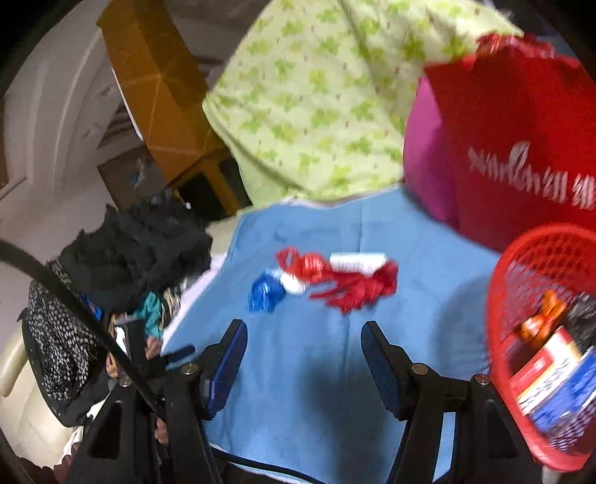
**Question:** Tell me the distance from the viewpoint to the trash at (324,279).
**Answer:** Approximately 44.8 centimeters.

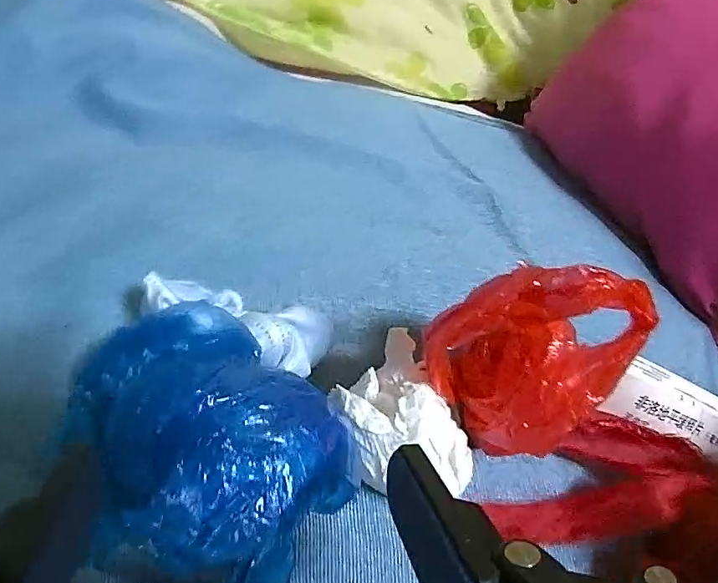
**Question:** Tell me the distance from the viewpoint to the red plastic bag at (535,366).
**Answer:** Approximately 15.4 centimeters.

